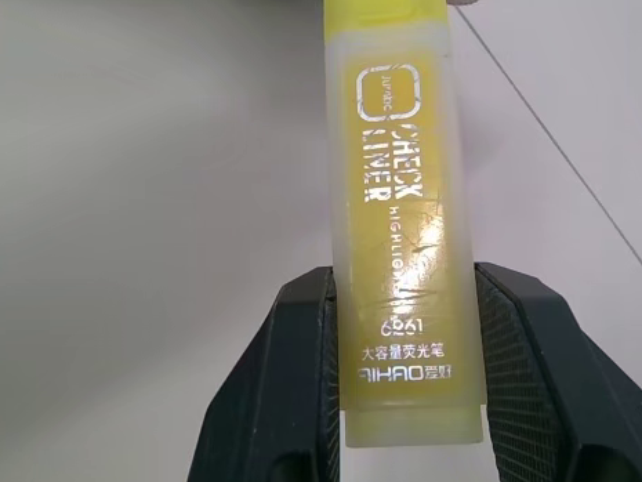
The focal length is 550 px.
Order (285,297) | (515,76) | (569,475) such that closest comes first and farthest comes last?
(569,475) → (285,297) → (515,76)

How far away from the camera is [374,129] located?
0.304 feet

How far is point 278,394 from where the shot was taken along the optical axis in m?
0.064

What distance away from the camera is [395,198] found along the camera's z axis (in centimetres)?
9.0

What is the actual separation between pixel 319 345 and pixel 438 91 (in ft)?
0.162

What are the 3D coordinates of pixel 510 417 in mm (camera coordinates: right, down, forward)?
(26, 24, 72)

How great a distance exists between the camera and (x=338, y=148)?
9.4 centimetres

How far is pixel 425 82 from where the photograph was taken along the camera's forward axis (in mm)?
93

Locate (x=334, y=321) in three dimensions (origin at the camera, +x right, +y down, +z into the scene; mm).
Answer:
(2, 13, 85)

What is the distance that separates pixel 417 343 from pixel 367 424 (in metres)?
0.015

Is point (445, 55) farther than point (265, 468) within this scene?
Yes

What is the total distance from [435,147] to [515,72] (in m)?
0.237

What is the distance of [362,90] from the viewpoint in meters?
0.095

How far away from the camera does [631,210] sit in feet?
0.919

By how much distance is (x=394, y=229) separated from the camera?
89mm

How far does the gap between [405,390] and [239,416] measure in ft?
0.098

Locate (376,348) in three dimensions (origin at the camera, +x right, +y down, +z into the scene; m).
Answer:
(0.009, 0.017, 0.085)

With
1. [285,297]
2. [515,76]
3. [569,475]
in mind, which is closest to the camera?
[569,475]

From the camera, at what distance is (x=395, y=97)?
0.093 m

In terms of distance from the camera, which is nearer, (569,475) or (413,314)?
(569,475)

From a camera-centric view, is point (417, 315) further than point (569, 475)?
Yes

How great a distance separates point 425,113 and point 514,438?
0.053 m
